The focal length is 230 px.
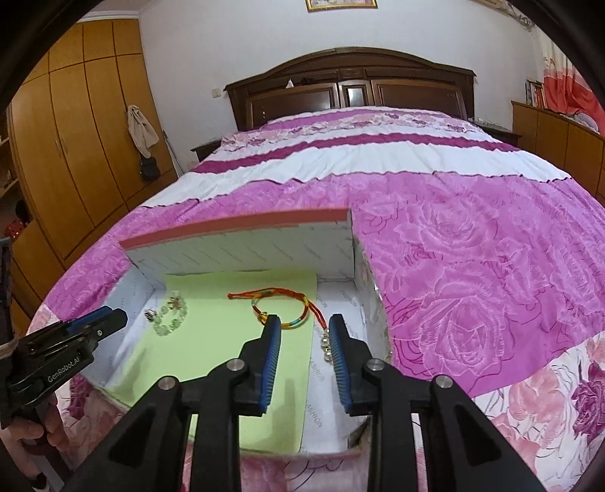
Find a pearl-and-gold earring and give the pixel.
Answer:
(327, 346)

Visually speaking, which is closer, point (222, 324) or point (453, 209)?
point (222, 324)

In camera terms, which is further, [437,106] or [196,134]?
[196,134]

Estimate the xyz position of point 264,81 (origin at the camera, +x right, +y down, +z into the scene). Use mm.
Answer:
(-311, -1446, 1422)

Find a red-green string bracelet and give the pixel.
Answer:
(282, 307)

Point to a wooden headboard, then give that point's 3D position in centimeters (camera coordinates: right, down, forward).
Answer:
(352, 87), at (36.0, -129.1, 132.5)

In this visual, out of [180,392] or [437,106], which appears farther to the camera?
[437,106]

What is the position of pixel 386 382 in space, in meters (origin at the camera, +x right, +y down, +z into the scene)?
(0.027, 0.039, 0.066)

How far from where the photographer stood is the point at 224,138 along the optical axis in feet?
4.349

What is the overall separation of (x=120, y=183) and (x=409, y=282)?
7.155ft

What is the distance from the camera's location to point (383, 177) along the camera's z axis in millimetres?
395

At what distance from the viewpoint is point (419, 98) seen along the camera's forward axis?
4.037 feet

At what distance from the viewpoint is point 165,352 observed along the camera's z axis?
0.190 m

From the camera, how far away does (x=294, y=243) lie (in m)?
0.193

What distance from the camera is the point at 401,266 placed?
217mm

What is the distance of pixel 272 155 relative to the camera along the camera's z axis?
0.757 meters

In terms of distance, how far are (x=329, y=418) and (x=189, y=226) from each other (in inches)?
7.71

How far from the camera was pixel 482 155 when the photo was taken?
488 mm

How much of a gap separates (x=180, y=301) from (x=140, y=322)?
6.7cm

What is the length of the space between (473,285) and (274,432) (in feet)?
0.673
